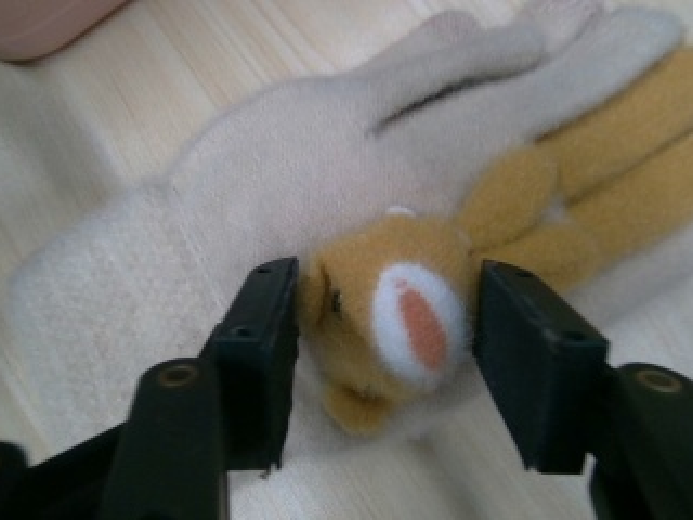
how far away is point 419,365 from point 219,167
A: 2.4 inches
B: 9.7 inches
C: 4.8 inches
A
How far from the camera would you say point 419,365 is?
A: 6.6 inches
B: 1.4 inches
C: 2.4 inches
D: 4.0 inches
D
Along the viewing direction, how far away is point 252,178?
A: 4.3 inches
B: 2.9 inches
A
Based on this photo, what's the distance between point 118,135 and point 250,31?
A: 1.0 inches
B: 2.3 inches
B
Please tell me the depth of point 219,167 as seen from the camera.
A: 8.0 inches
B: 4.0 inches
B
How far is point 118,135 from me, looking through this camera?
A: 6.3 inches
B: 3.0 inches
A
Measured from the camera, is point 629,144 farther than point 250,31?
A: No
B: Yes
A
